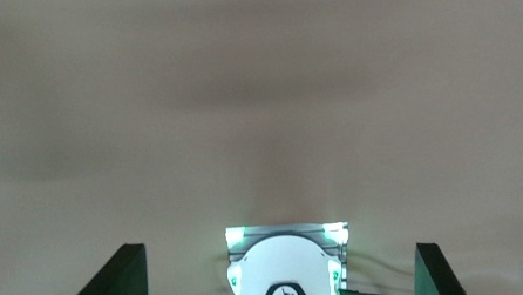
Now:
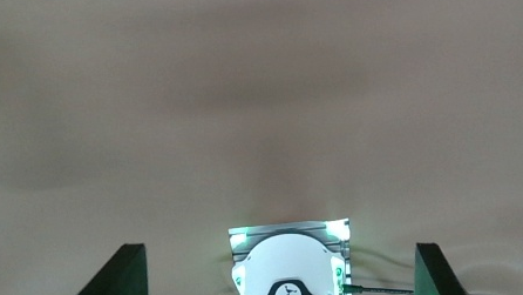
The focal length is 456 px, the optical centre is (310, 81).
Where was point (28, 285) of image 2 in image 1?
[19, 277]
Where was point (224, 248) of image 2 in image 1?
[220, 247]
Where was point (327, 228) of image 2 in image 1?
[325, 231]
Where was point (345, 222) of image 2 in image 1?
[343, 226]
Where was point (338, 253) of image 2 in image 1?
[335, 257]
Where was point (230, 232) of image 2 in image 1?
[227, 231]
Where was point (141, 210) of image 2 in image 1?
[138, 206]
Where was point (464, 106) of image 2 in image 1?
[469, 113]
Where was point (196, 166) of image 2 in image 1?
[196, 163]
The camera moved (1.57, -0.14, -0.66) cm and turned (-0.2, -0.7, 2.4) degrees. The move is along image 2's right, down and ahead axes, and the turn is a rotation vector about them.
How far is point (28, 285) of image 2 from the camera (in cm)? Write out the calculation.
In image 1: (19, 277)
Lens distortion: small
Corrected for the turn = (19, 277) rotated by (0.2, 0.7, -2.4) degrees = (36, 285)
Disparity in x = 36 - 28 = 8 px, too small to triangulate
Estimated depth ≈ 73.4 cm
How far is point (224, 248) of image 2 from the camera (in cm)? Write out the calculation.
In image 1: (220, 247)
Lens distortion: small
Corrected for the turn = (220, 247) rotated by (0.2, 0.7, -2.4) degrees = (233, 248)
Disparity in x = 233 - 224 = 9 px, too small to triangulate
Estimated depth ≈ 73.7 cm
